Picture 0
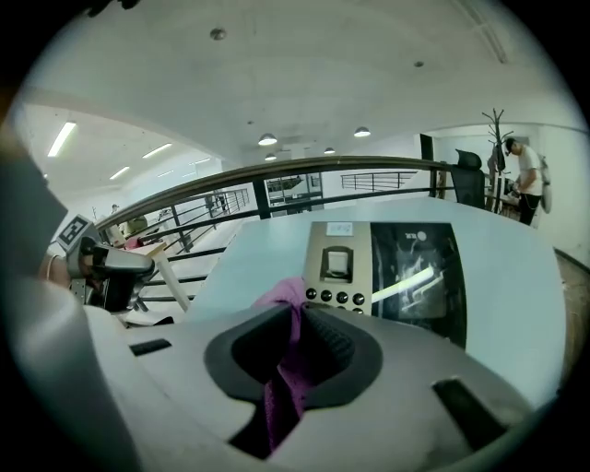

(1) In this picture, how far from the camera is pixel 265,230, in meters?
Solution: 0.52
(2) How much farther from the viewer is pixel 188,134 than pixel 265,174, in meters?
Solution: 1.40
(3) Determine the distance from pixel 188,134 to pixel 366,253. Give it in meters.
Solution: 3.65
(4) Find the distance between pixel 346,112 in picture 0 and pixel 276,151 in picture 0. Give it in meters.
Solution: 3.26
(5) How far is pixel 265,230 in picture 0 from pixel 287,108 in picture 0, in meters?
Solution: 4.67
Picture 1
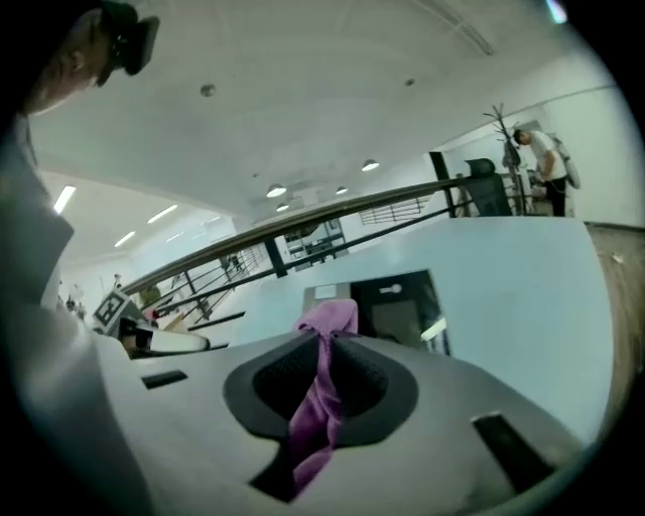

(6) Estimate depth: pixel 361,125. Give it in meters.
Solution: 3.13
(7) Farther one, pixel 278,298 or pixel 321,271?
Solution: pixel 321,271
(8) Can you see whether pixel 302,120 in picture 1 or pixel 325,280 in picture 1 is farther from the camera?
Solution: pixel 302,120 in picture 1
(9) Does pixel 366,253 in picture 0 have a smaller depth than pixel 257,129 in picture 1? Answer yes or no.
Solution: yes
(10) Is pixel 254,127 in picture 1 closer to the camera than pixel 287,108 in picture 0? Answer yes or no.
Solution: yes
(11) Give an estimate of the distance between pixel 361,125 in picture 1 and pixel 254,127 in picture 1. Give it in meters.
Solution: 2.59
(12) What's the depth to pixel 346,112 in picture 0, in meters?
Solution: 3.45
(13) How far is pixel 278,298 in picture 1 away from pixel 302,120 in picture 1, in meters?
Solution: 3.95
